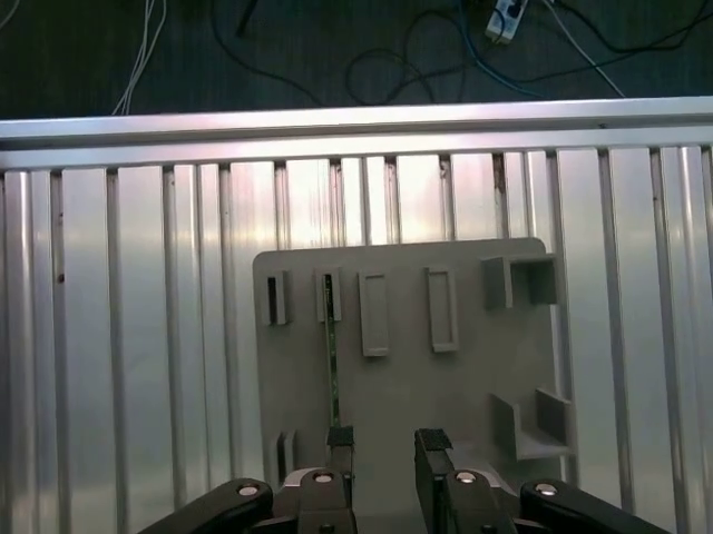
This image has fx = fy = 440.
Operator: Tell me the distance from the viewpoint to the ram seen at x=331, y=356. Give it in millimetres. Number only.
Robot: 302
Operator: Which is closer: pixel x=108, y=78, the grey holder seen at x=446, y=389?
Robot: grey holder seen at x=446, y=389
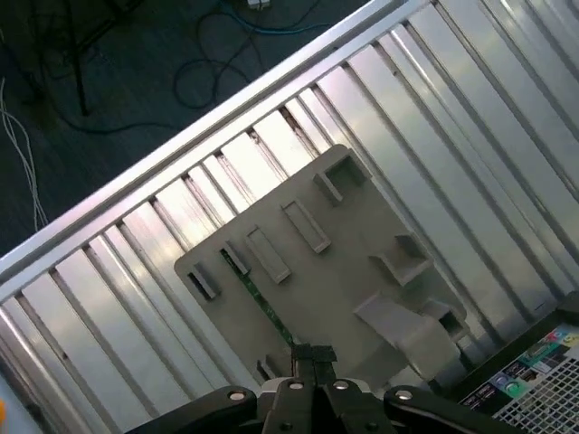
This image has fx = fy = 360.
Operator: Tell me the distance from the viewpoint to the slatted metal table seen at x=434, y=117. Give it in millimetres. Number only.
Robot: 367
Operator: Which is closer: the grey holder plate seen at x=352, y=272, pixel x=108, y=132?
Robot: grey holder plate seen at x=352, y=272
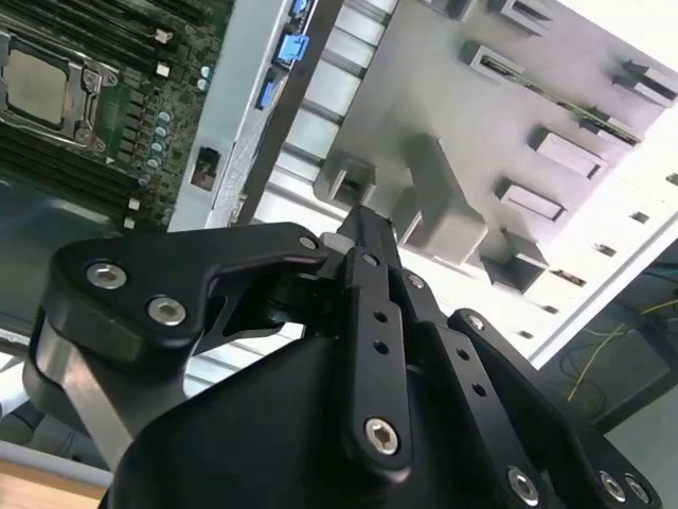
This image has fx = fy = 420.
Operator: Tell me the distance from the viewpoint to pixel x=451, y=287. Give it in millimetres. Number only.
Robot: 420
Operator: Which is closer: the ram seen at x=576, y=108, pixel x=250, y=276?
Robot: pixel x=250, y=276
